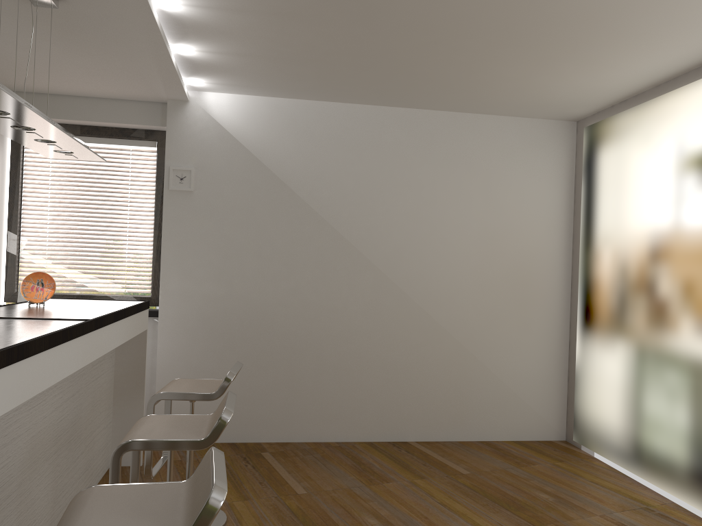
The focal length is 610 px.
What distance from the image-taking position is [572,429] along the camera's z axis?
16.8ft

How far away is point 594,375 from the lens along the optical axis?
15.7 feet

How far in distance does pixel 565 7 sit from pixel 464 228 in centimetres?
229

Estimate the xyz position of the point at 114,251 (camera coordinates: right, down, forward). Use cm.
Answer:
(-192, -9, 495)

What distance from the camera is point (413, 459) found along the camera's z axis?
4.55 m

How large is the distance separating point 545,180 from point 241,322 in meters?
2.82

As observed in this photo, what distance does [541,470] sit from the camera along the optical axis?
4393mm

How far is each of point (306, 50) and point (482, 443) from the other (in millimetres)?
3382

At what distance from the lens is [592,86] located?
14.0 feet

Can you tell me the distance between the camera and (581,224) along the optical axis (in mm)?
5068

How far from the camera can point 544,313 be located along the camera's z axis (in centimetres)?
520

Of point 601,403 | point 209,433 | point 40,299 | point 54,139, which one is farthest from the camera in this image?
point 601,403

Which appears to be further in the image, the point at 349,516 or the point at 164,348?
the point at 164,348

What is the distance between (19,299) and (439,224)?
3353mm

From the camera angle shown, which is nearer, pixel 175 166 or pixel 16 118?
pixel 16 118

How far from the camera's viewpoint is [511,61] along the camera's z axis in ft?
12.6

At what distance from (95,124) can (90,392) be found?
7.67 feet

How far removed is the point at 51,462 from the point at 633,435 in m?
3.69

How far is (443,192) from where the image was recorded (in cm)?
506

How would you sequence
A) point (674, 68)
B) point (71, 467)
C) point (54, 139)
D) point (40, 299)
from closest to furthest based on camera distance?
point (54, 139) < point (71, 467) < point (40, 299) < point (674, 68)

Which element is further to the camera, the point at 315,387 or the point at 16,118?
the point at 315,387

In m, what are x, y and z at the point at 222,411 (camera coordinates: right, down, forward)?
(-0.50, 0.57, 2.35)

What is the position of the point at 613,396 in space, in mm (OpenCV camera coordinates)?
(1956, 992, 4523)
